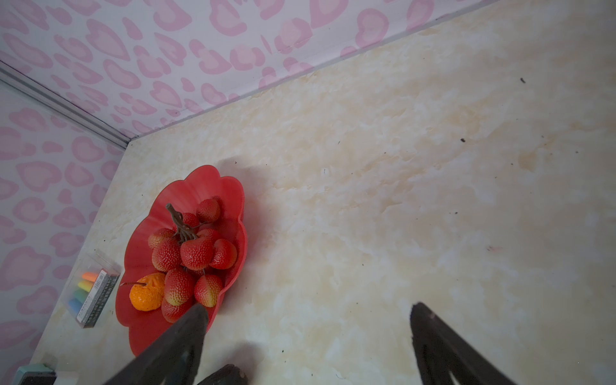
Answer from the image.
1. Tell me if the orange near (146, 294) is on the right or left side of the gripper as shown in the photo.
Left
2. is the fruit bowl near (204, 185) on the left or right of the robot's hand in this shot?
Left
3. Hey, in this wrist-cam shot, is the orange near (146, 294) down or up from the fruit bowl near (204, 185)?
Down
